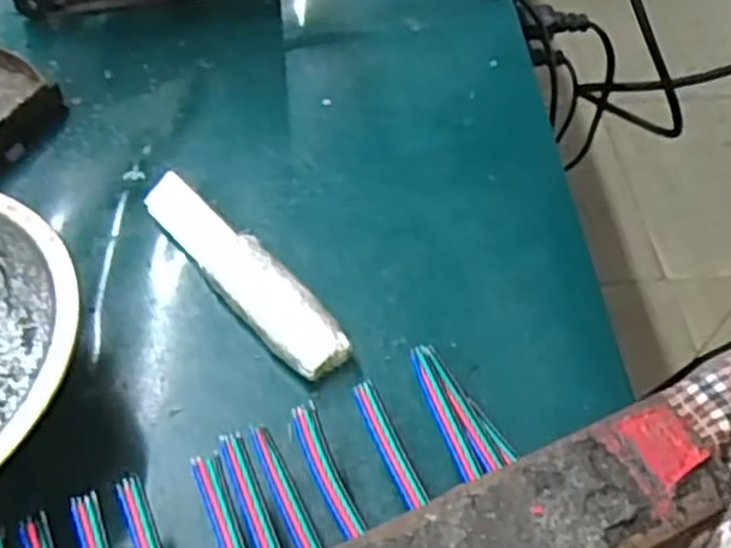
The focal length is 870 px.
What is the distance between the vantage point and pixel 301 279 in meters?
0.285

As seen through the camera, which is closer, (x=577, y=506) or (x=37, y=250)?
(x=577, y=506)

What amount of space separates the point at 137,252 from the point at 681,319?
982 mm

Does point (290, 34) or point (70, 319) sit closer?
point (70, 319)

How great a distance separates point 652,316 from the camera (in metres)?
1.151

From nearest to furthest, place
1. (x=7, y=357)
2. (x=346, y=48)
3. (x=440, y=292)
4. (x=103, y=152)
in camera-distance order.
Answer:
(x=7, y=357) → (x=440, y=292) → (x=103, y=152) → (x=346, y=48)

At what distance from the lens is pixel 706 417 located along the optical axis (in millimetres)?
343

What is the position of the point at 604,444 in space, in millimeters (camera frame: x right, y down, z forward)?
(56, 40, 207)

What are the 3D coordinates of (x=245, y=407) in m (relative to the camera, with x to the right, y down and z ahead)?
(-0.035, 0.040, 0.258)

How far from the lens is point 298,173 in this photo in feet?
1.067

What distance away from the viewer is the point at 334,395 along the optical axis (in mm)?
260

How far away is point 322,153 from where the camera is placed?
331 millimetres

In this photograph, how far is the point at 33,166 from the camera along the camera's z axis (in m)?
0.332

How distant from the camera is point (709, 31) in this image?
158.0 cm

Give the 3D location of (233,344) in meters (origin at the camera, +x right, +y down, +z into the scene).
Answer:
(-0.041, 0.022, 0.275)

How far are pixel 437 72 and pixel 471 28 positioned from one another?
1.42 inches

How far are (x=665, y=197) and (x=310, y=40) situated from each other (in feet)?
3.330

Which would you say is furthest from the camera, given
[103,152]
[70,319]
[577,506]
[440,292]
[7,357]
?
[103,152]

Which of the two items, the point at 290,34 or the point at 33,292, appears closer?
the point at 33,292

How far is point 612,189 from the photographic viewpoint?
1.279 m

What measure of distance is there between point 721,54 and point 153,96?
141.6cm

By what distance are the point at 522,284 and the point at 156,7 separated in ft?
0.757

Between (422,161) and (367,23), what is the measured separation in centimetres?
9.1
